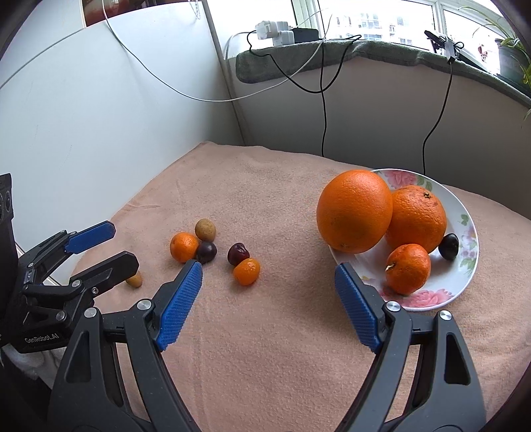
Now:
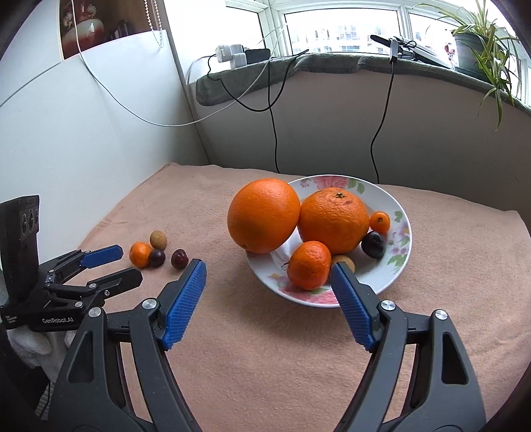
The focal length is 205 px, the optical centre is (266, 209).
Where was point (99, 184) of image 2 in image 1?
[125, 163]
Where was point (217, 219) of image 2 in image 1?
[278, 209]
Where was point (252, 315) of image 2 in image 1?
[335, 321]
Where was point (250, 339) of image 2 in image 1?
[335, 347]
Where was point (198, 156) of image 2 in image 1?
[233, 136]
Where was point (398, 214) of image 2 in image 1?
[464, 218]
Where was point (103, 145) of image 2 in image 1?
[131, 119]
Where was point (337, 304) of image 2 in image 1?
[429, 307]
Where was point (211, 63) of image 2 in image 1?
[251, 40]
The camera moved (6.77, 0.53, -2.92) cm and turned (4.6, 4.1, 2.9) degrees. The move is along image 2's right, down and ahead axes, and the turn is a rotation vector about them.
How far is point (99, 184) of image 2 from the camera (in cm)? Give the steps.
Match in image 1: (125, 163)
Lens distortion: too large to triangulate
Depth by eye: about 33.9 cm
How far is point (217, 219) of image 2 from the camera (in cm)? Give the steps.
Match in image 1: (278, 209)
Lens distortion: small
Without the rotation = (278, 209) rotated by (-4.6, -4.1, -2.9) degrees = (264, 225)
Shift in x = 264 - 217 = 47 px
Pixels from centre = 264 - 266 = -2 px
Depth = (focal length * move right - pixels from centre * move ahead) / shift = (205 * 6.77 - (-2) * (-2.92)) / 47 = (1387.85 - 5.84) / 47 = 1382.01 / 47 = 29.4 cm
